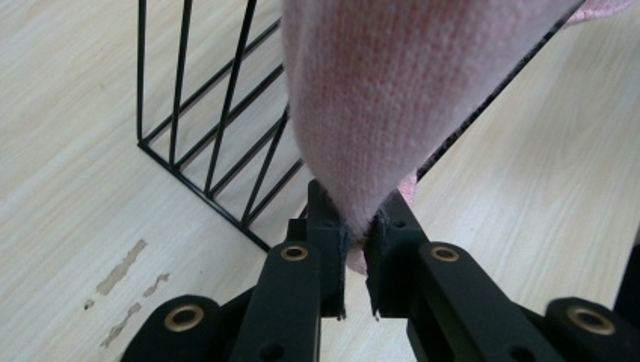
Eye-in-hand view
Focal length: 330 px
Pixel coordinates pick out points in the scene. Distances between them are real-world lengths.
Please give distance of the spot at pixel (367, 91) from the spot at pixel (62, 239). A rough figure will do.
235 mm
please estimate depth for the spot at pixel (536, 211)
A rough figure will do.
251 mm
how about the spot at pixel (21, 239), is it farther than 90 mm from the camera
yes
